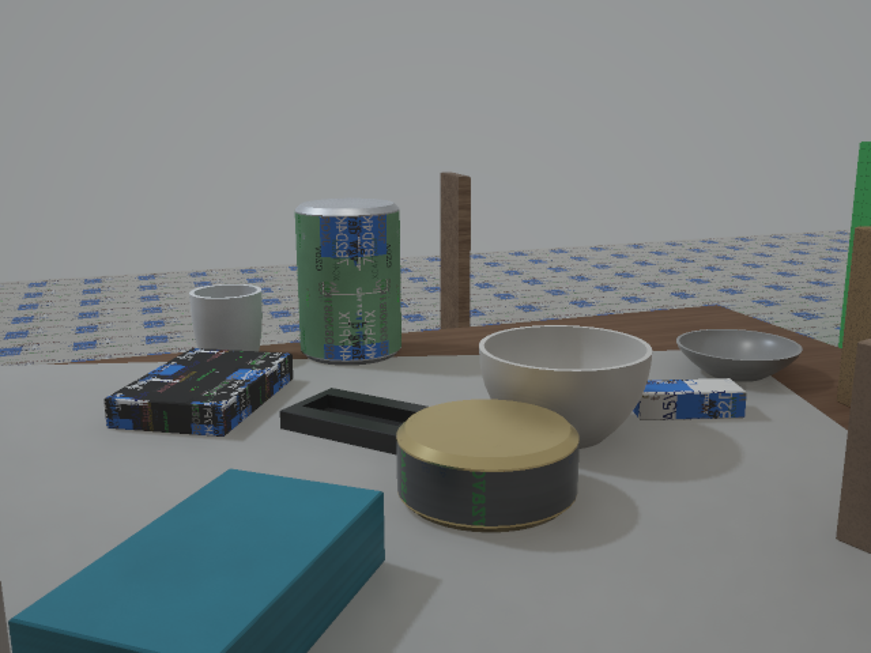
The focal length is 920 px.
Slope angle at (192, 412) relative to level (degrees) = 89
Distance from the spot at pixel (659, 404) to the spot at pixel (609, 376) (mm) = 86
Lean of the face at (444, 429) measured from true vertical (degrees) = 90
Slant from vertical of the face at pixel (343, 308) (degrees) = 0
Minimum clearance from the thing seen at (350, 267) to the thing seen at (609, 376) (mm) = 131
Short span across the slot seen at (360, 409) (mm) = 24
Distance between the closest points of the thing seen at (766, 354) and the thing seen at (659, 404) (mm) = 28
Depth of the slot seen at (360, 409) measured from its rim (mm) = 8
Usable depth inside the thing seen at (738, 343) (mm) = 19
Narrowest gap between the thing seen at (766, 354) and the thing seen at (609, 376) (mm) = 90
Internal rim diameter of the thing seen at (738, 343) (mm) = 77
